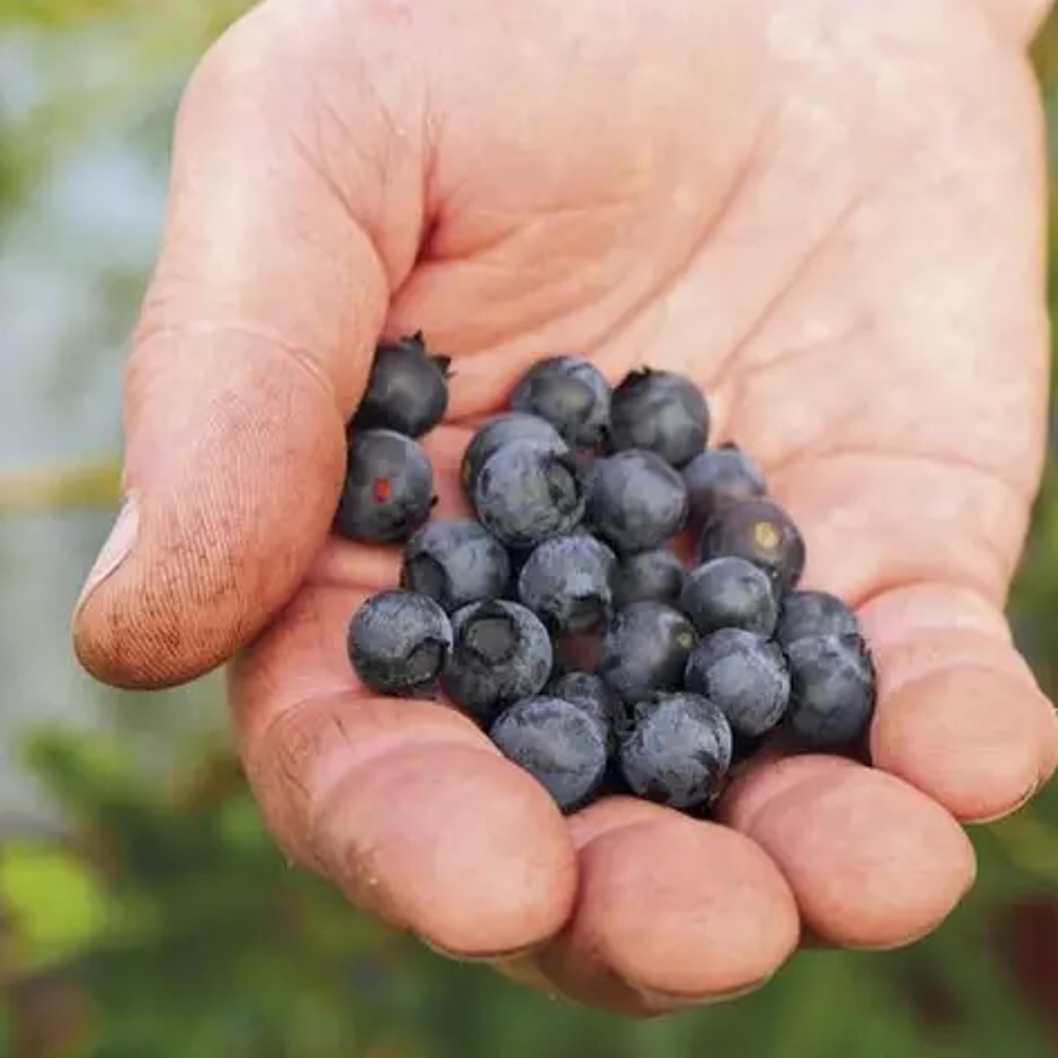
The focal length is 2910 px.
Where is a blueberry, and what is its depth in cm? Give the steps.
Location: (496, 657)
Edges: (471, 713), (521, 604)
Size in pixels = sqrt((521 - 471)^2 + (713 - 604)^2) = 120 px
True size: about 1.5 cm
Depth = focal length * true size / size in pixels = 2910 * 1.5 / 120 = 36.4 cm
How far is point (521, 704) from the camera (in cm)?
35.6
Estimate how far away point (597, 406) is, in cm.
39.6
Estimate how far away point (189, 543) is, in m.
0.330
